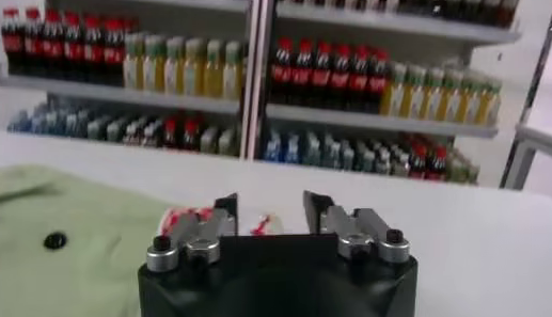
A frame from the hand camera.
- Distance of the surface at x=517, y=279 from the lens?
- 30.9 centimetres
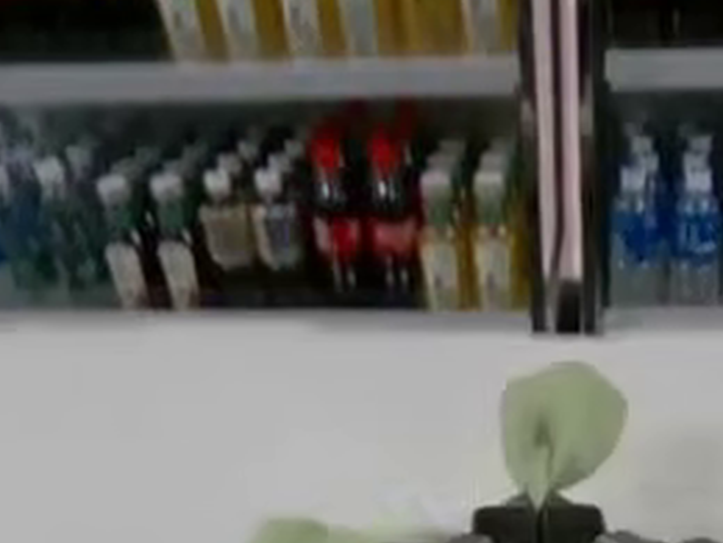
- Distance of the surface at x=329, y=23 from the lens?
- 117.2 centimetres
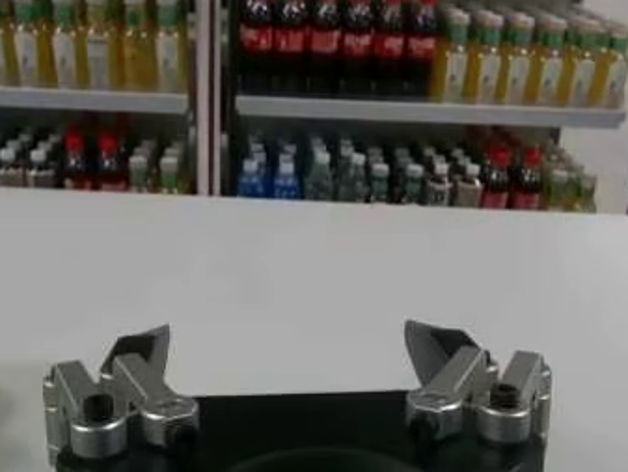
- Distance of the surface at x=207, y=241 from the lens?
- 48.4 centimetres
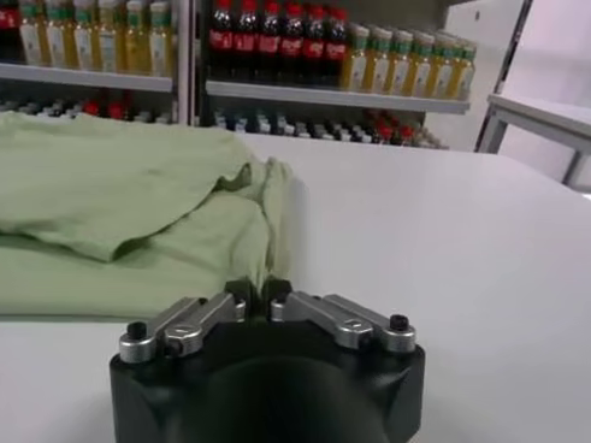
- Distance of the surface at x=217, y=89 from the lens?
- 120.8 centimetres
